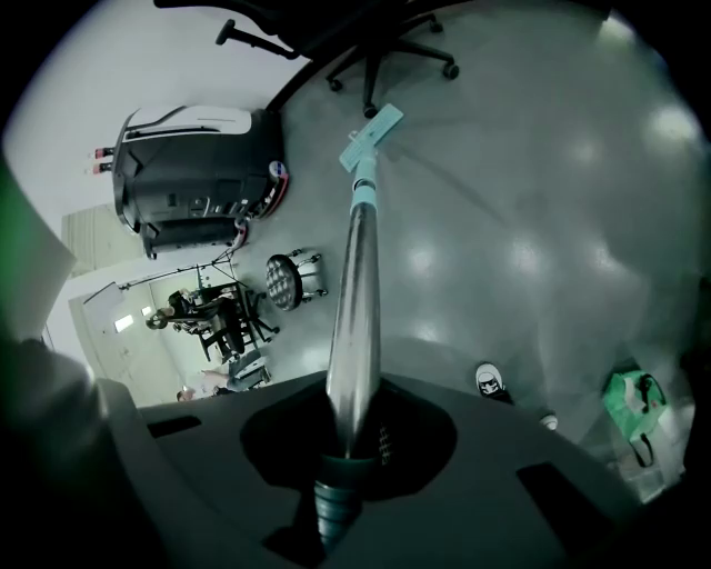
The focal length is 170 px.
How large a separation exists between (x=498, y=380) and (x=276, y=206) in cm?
163.7

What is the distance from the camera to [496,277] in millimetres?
486

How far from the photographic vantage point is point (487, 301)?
1.710 ft

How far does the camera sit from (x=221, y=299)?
4.467ft

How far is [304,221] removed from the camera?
3.179ft

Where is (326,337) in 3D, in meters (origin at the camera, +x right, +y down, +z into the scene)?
(-0.196, 0.352, 1.125)

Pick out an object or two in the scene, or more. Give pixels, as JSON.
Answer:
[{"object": "metal handle", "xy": [357, 300]}]

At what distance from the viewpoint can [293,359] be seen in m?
1.566

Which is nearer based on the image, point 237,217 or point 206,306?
point 237,217

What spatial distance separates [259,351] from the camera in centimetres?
229.6

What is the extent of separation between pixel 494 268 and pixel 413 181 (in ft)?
1.436

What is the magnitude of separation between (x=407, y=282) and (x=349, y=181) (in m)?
0.546

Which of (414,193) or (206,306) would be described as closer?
(414,193)

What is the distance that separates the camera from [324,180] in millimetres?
804

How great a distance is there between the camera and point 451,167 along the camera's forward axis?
470 mm

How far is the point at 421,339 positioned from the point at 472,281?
0.338 m

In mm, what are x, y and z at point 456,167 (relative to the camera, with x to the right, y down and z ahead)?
(357, -420, 461)

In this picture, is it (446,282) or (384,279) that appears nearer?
(446,282)
